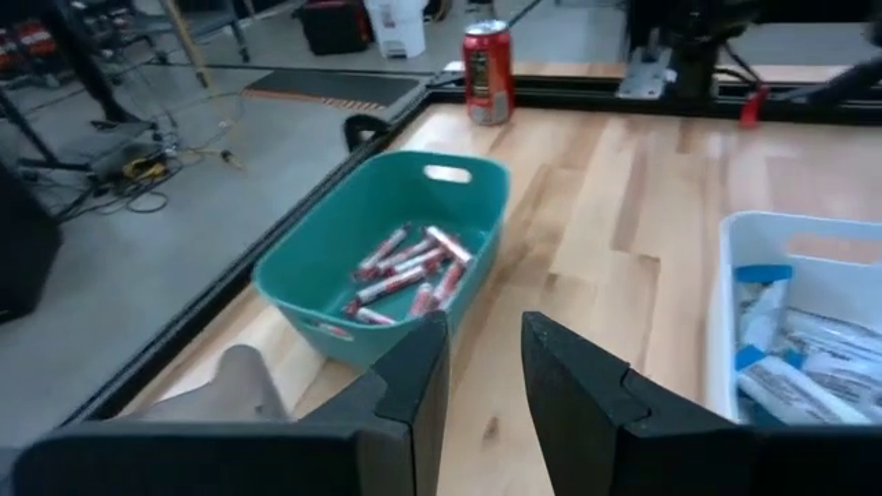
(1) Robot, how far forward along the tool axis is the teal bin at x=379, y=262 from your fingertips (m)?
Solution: 0.290 m.
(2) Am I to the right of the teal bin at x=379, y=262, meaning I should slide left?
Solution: Yes.
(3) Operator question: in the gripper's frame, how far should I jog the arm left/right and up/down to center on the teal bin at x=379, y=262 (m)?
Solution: 0.072 m left, 0.095 m down.
